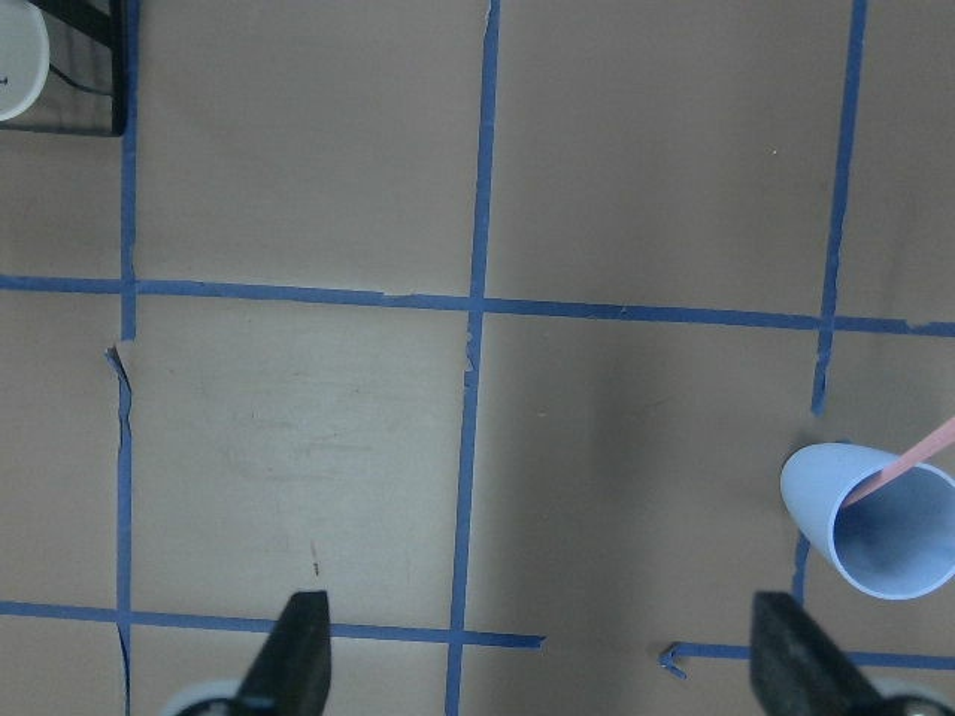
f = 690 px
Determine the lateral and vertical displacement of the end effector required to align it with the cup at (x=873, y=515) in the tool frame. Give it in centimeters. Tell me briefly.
It's 24.6 cm to the right and 7.9 cm down.
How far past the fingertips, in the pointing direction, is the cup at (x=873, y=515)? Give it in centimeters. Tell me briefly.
29.5 cm in the pointing direction.
